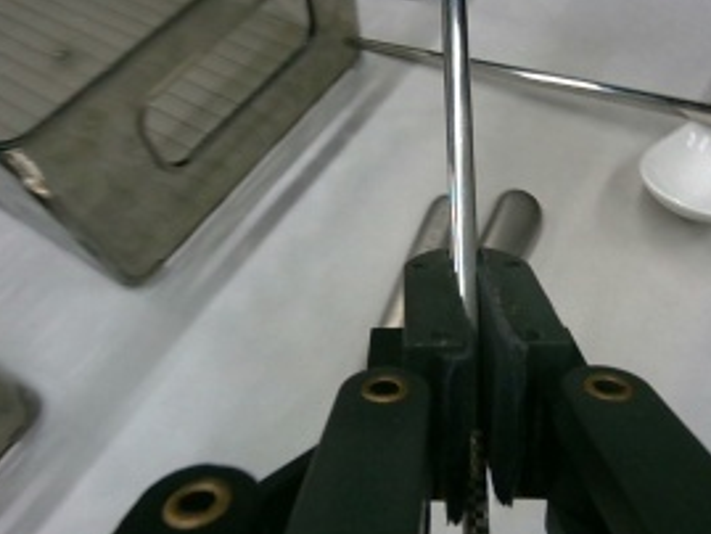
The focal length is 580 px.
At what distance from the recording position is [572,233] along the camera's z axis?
0.204 m

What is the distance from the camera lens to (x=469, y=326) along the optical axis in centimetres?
8.4

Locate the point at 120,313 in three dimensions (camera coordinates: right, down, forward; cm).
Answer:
(-8.3, 1.6, 21.4)

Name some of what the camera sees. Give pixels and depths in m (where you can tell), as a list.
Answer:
- white ceramic spoon (709, 170): 0.198 m
- thin metal chopstick (458, 125)

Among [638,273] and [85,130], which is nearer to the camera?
[85,130]

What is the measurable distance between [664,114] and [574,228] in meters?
0.073

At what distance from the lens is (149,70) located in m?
0.172

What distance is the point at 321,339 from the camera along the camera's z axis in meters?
0.198

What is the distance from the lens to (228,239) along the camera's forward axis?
224mm

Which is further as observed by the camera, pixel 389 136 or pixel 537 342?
pixel 389 136

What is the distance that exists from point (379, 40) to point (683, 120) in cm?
14.0

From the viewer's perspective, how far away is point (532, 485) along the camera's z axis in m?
0.079

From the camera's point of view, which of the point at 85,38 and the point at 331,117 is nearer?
the point at 331,117

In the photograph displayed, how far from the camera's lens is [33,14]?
0.312 m

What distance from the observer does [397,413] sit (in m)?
0.067

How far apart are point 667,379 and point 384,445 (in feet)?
0.482

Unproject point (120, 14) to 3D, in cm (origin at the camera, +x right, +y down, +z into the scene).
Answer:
(-11.9, -12.9, 30.3)

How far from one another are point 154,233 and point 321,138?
3.09 inches
